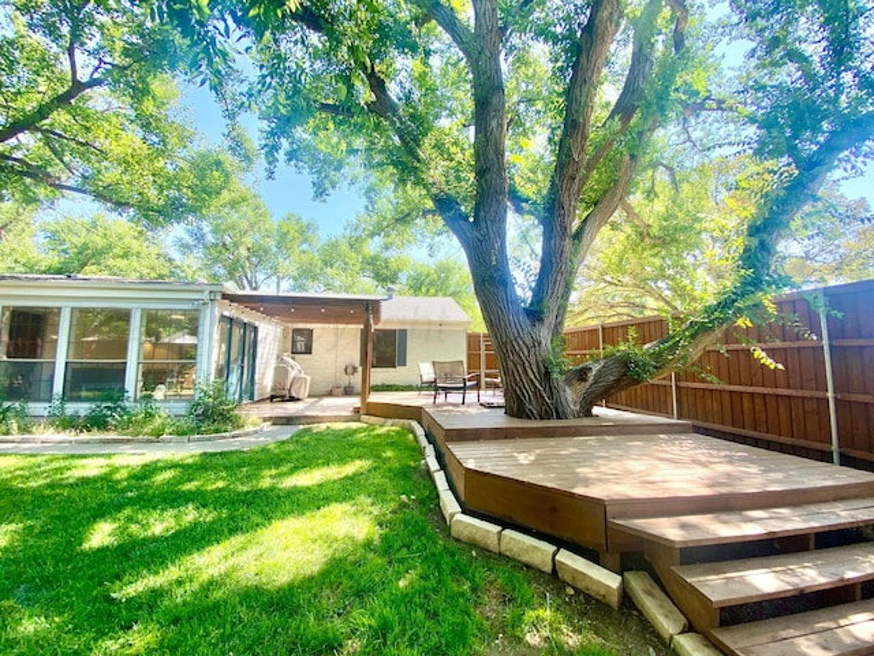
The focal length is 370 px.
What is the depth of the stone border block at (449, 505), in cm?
327.3
